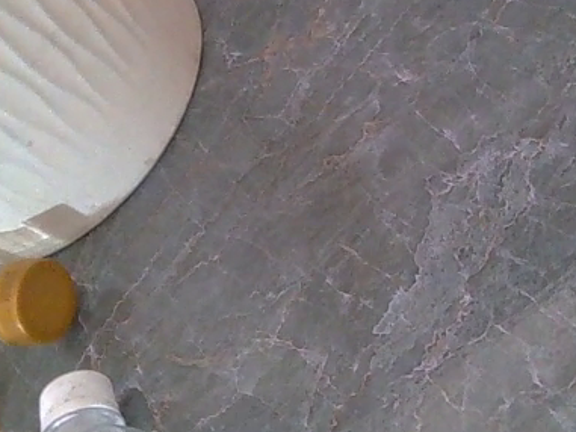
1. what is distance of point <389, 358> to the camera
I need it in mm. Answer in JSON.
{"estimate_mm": 217}
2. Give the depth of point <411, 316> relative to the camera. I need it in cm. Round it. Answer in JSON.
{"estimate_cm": 22}
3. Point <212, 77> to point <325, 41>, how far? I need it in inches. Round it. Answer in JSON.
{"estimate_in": 3}
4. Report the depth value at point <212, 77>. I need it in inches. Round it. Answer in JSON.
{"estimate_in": 13}
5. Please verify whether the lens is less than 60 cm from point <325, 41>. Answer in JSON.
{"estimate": true}
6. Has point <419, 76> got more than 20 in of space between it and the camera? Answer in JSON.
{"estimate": false}
